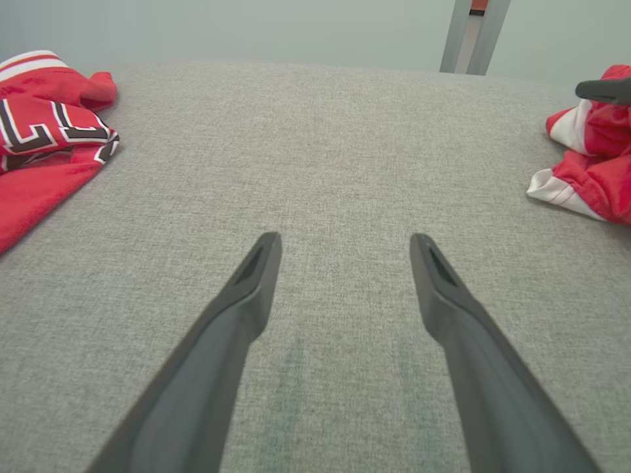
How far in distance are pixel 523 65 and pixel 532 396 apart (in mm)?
766

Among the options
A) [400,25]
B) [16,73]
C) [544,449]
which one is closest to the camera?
[544,449]

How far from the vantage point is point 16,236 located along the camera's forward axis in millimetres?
181

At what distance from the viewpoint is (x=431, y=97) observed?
0.293m

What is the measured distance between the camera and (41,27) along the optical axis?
2.101 feet

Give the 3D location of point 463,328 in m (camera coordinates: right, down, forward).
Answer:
(0.033, 0.021, 0.070)

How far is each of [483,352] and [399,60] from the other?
27.27 inches

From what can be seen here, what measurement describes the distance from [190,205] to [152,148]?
0.248 ft

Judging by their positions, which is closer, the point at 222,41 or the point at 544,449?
the point at 544,449

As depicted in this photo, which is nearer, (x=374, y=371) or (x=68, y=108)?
(x=374, y=371)

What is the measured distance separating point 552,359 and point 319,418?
0.341ft

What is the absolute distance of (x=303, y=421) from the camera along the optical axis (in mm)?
127

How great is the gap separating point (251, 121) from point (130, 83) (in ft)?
0.539

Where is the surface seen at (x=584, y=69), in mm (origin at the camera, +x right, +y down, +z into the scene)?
(547, -342, 593)

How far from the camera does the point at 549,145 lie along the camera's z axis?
23.3 centimetres

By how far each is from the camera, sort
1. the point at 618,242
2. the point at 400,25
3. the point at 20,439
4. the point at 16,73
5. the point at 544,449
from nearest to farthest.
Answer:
the point at 544,449 → the point at 20,439 → the point at 618,242 → the point at 16,73 → the point at 400,25

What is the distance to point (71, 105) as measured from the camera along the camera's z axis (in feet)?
0.783

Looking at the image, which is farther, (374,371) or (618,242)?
(618,242)

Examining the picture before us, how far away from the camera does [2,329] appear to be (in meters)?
0.153

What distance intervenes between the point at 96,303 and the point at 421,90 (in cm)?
31.5

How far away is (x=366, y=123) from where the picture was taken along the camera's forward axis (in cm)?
25.5

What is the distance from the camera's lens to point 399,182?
0.671ft

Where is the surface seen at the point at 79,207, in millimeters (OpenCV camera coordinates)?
(-143, -18, 200)
